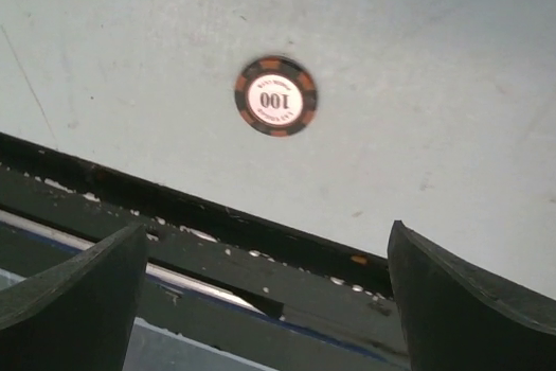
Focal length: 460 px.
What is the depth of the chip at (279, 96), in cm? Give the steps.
True size: about 3.9 cm
Edge pixels: (235, 96), (317, 96)
Size in the image = 317 - 235 = 82 px
Depth = focal length * true size / size in the image = 460 * 3.9 / 82 = 21.9 cm
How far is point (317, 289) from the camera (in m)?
0.291
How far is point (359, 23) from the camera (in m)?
0.187
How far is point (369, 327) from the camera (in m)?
0.300
